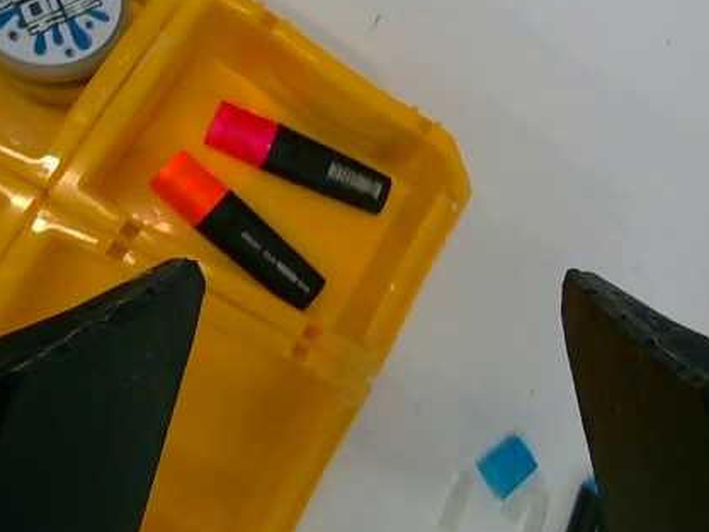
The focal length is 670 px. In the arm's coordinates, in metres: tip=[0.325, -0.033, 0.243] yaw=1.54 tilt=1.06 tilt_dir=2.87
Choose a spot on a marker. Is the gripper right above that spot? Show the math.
Marker: at (203, 199)
Going straight down, the gripper lands at: (256, 284)
Offset right in the picture ~ -0.018 m
Offset up in the picture ~ 0.042 m
Picture right, in the arm's axes = (cos(yaw), sin(yaw)) = (cos(1.54), sin(1.54)) = (0.031, 1.000)
Picture up, in the arm's axes = (-sin(yaw), cos(yaw)) = (-1.000, 0.031)
Move = offset right * picture right + offset up * picture up = -0.018 * (0.031, 1.000) + 0.042 * (-1.000, 0.031) = (-0.043, -0.017) m
Goal = tip + move = (0.325, -0.033) + (-0.043, -0.017) = (0.282, -0.050) m
Distance to move = sqrt((-0.043)**2 + (-0.017)**2) = 0.046 m
Lined up (within 0.02 m)? 0.046 >= 0.02, so no
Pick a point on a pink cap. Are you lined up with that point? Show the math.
Pink cap: at (243, 135)
Going straight down, the gripper lands at: (256, 284)
Offset right in the picture ~ 0.002 m
Offset up in the picture ~ 0.078 m
Picture right, in the arm's axes = (cos(yaw), sin(yaw)) = (cos(1.54), sin(1.54)) = (0.031, 1.000)
Picture up, in the arm's axes = (-sin(yaw), cos(yaw)) = (-1.000, 0.031)
Move = offset right * picture right + offset up * picture up = 0.002 * (0.031, 1.000) + 0.078 * (-1.000, 0.031) = (-0.078, 0.004) m
Goal = tip + move = (0.325, -0.033) + (-0.078, 0.004) = (0.247, -0.029) m
Distance to move = sqrt((-0.078)**2 + 0.004**2) = 0.078 m
Lined up (within 0.02 m)? 0.078 >= 0.02, so no
